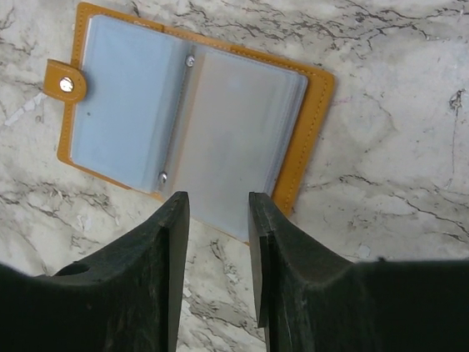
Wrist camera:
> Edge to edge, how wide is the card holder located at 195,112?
0.097 meters, roughly.
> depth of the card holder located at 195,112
About 0.198 meters.
